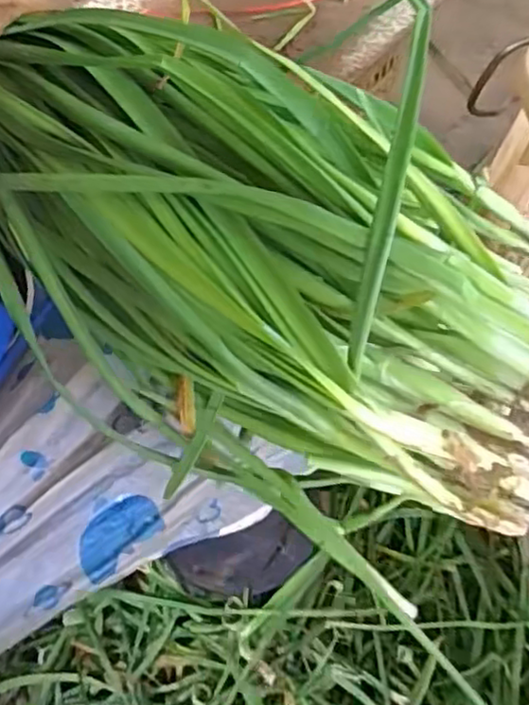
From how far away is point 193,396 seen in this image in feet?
0.918

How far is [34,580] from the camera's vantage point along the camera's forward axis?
312 millimetres

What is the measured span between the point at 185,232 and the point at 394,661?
1.802 feet

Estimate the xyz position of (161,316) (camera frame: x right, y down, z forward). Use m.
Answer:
(-0.043, -0.017, 0.251)

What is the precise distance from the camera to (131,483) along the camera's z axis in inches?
12.97

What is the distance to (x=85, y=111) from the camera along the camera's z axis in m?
0.232

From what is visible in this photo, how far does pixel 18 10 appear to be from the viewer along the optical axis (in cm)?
25.8

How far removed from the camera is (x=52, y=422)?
0.297 m

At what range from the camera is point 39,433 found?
11.62 inches

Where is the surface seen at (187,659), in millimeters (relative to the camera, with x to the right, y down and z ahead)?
(-80, 261, 643)

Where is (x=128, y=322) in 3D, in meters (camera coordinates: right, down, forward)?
(-0.058, -0.015, 0.260)

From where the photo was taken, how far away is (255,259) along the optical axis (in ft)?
0.775

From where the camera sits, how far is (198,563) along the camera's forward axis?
25.36 inches
